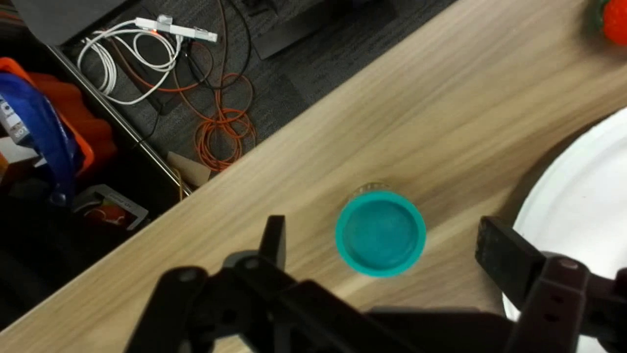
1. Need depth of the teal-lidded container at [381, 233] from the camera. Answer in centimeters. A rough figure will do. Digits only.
21
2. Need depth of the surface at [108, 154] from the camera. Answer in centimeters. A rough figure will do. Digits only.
123
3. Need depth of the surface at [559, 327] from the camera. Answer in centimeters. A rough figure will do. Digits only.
8
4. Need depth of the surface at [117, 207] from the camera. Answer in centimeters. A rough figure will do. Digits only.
129
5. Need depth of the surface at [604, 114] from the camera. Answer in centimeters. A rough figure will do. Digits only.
23
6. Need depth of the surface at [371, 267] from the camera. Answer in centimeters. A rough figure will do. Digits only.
21
